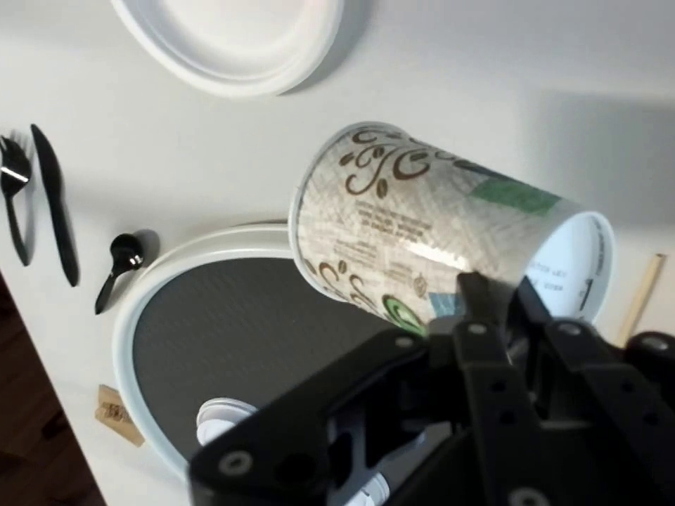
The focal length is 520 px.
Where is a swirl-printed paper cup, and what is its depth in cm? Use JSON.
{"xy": [426, 213], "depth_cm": 17.6}
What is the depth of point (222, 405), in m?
0.49
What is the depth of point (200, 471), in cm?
8.0
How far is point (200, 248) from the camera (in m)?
0.39
